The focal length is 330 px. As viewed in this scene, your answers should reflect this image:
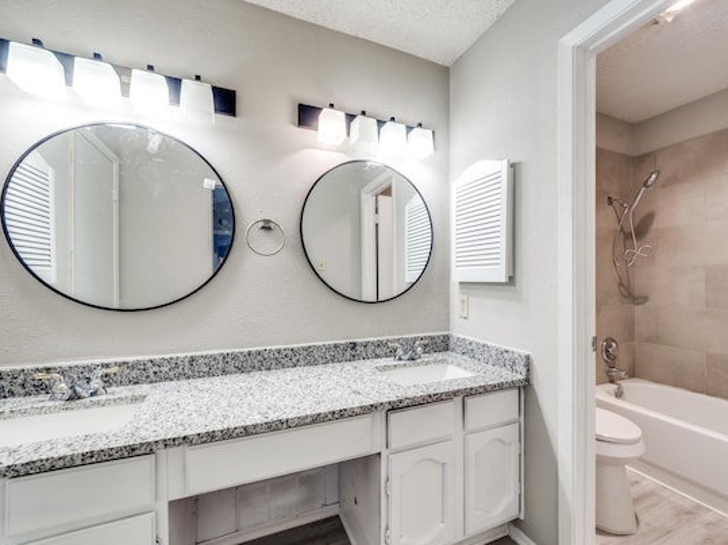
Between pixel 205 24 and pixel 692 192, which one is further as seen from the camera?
pixel 692 192

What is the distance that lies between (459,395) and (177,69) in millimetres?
1765

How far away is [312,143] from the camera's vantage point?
1.64 metres

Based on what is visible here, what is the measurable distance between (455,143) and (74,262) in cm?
183

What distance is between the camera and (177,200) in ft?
4.70

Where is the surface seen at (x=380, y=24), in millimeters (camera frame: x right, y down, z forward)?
(85, -1199, 1624)

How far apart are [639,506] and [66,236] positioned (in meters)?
2.94

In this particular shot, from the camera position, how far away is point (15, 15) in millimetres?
1262

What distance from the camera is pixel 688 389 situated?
2.18 meters

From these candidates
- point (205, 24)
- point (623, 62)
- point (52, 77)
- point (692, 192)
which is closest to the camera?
point (52, 77)

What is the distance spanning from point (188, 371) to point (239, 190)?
80 centimetres

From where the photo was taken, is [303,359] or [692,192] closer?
[303,359]

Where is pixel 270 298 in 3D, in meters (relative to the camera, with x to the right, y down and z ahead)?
(-0.42, 0.12, 1.56)

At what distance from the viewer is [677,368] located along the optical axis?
2.24 metres

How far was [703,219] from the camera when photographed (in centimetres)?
213

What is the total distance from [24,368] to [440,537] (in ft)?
5.38

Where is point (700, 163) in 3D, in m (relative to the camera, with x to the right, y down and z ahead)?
(2.30, -0.74, 2.16)

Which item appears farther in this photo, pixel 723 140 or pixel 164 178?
pixel 723 140

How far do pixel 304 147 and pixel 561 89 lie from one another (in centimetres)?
111

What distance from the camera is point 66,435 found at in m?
1.14

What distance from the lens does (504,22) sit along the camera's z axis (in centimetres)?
153

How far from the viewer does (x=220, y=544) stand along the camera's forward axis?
149 cm

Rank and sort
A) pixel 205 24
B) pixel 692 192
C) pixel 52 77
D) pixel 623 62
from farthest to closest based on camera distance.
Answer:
pixel 692 192 → pixel 623 62 → pixel 205 24 → pixel 52 77
